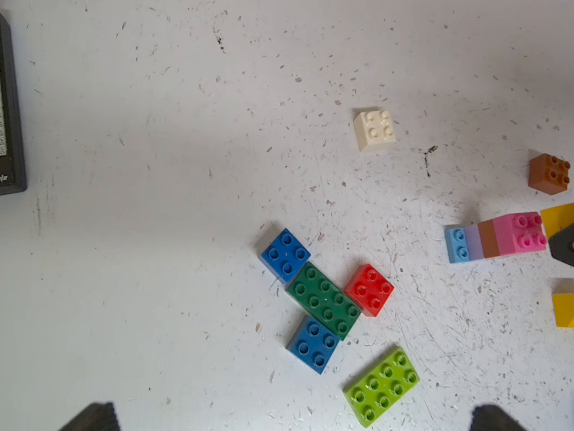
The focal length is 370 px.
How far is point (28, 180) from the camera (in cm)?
29.4
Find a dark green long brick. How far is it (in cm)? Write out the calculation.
Position in the image: (319, 295)
Opposite edges: (296, 276), (353, 324)
Size in the image = √((353 - 296)² + (324 - 276)²) = 75 px
Actual size ≈ 6.2 cm
Depth = focal length × actual size / size in the image = 370 × 6.2 / 75 = 30.6 cm
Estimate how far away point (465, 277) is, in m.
0.360
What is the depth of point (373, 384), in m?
0.312
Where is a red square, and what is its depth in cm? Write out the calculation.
Position in the image: (370, 289)
Opposite edges: (354, 276), (383, 304)
Size in the image = √((383 - 354)² + (304 - 276)²) = 40 px
Actual size ≈ 3.3 cm
Depth = focal length × actual size / size in the image = 370 × 3.3 / 40 = 30.5 cm
